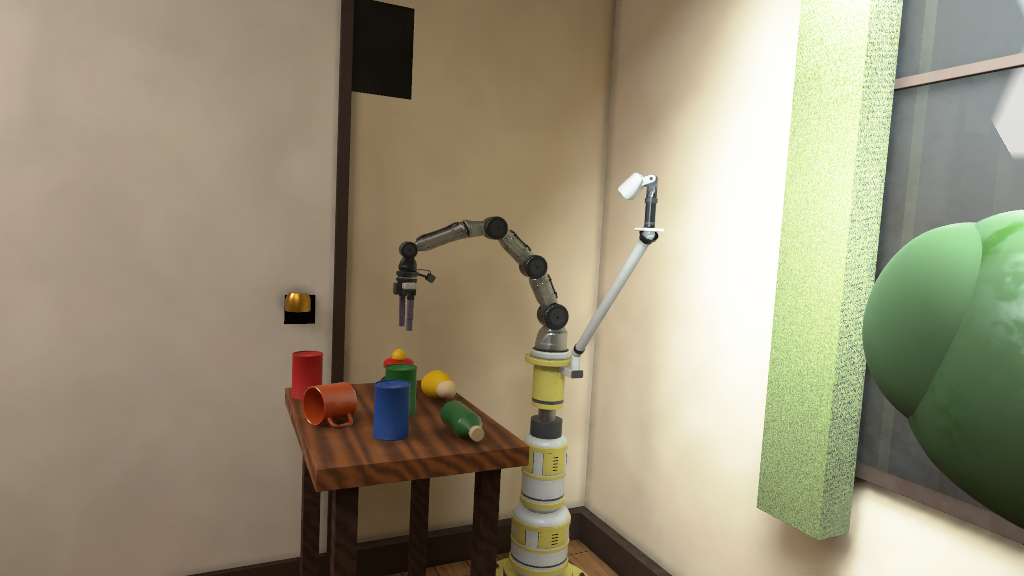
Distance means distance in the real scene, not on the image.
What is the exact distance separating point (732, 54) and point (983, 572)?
151.5 cm

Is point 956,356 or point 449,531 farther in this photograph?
point 449,531

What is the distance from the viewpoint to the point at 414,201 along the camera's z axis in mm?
2265

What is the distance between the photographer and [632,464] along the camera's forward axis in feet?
7.898

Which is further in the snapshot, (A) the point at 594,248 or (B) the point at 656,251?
(A) the point at 594,248

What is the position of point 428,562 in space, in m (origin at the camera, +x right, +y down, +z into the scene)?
(-0.320, 1.053, 2.378)

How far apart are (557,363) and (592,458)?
0.798m

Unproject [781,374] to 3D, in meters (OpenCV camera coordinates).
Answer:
(0.687, 0.220, 1.579)

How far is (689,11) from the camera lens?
213.8 cm

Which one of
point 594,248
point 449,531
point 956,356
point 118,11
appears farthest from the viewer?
point 594,248

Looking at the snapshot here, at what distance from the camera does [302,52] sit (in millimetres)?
2027

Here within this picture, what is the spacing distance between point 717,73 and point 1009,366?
1513 millimetres

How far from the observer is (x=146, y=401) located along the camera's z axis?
1.936 m

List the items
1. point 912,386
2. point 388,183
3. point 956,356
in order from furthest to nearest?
point 388,183, point 912,386, point 956,356

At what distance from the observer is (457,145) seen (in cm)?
231.3

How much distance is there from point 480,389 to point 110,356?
4.101 feet

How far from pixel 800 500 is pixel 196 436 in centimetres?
179.8

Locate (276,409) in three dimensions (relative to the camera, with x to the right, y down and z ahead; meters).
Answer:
(-0.800, 0.412, 2.104)

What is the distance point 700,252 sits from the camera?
2.078 metres

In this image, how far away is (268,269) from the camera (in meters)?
2.049

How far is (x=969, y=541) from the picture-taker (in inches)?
52.21

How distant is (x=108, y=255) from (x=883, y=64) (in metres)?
2.141
